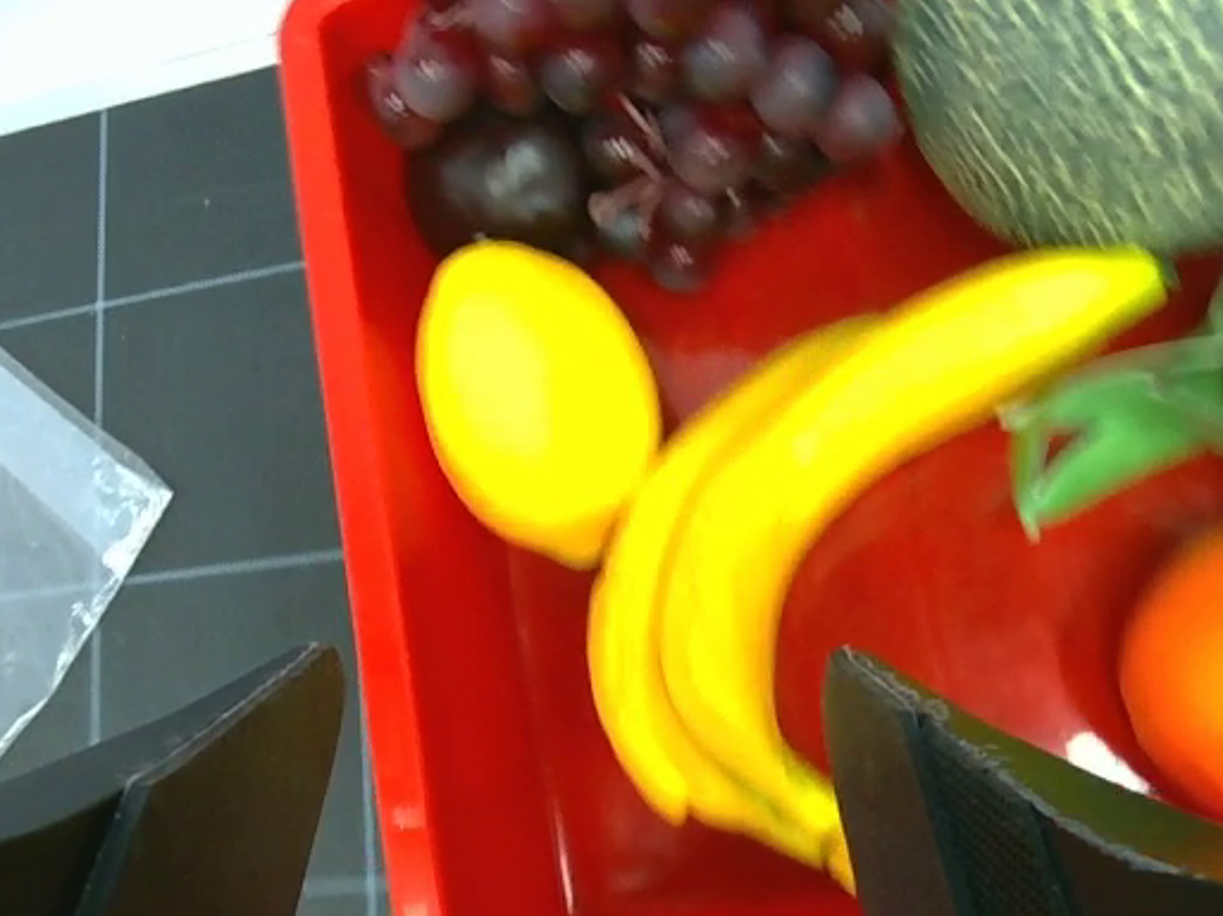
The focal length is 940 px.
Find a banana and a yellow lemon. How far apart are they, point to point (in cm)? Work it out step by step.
Banana: at (783, 542), depth: about 21.5 cm
Yellow lemon: at (532, 399), depth: about 24.1 cm
Difference in the image plane: about 7.0 cm
Depth difference = 24.1 - 21.5 = 2.6 cm
Total distance = sqrt(difference in the image plane^2 + depth difference^2) = sqrt(7.0^2 + 2.6^2) = 7.5 cm
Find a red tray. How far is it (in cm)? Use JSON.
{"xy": [342, 471], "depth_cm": 23.2}
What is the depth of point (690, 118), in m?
0.235
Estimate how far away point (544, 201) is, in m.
0.260
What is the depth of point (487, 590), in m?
0.273
